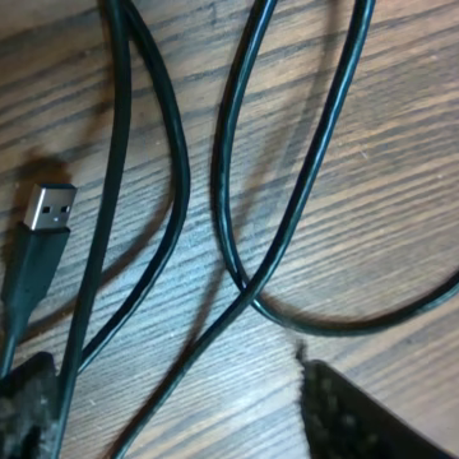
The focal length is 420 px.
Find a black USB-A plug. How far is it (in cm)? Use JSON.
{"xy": [40, 237], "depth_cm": 11.3}
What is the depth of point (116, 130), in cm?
11.2
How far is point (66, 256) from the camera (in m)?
0.13
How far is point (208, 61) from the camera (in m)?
0.11
